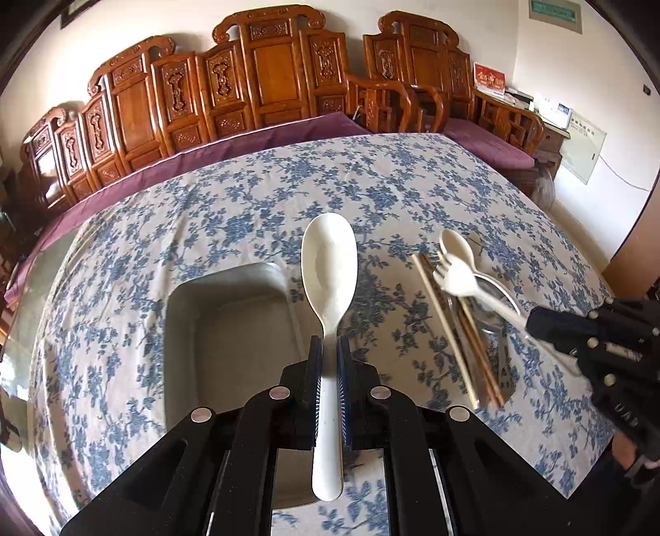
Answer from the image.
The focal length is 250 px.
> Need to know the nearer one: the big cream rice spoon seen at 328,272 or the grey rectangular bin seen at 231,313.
the big cream rice spoon
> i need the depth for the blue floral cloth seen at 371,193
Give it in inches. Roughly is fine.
16 in
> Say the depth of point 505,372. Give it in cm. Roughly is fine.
21 cm
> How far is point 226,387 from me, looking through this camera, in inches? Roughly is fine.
8 in
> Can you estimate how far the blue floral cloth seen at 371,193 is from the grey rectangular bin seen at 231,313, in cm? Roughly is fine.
29 cm
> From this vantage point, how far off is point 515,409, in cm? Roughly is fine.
18 cm
